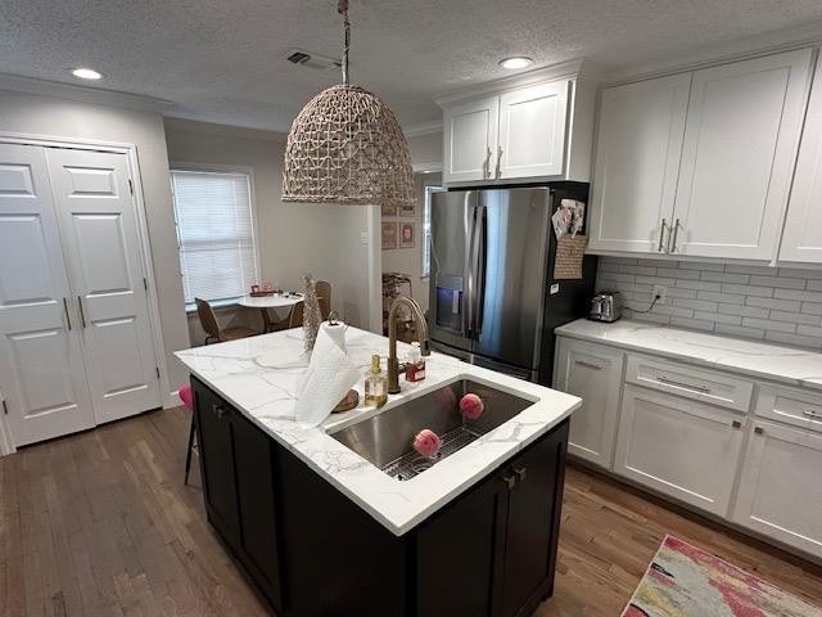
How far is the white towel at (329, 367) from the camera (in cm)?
128.9
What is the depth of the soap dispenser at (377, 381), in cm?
141.5
